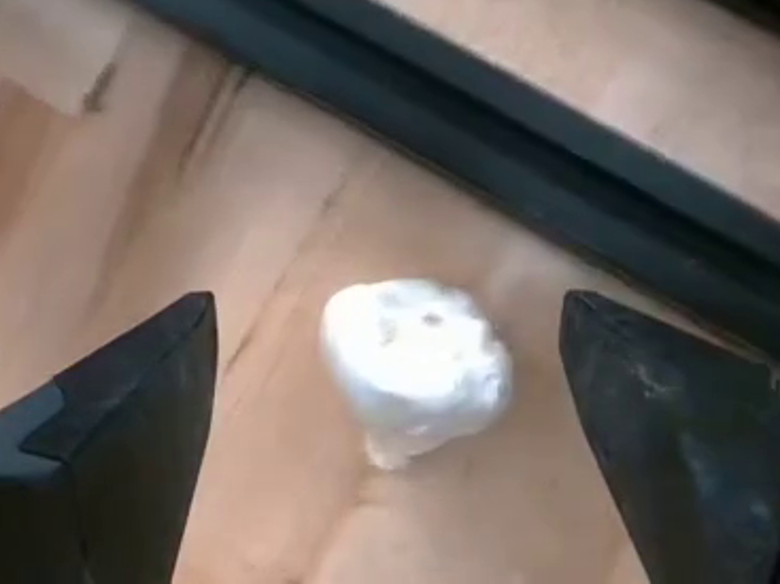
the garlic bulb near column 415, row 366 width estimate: 3.0 cm
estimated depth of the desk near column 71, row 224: 14.7 cm
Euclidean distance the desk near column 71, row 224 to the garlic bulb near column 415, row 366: 7.9 cm
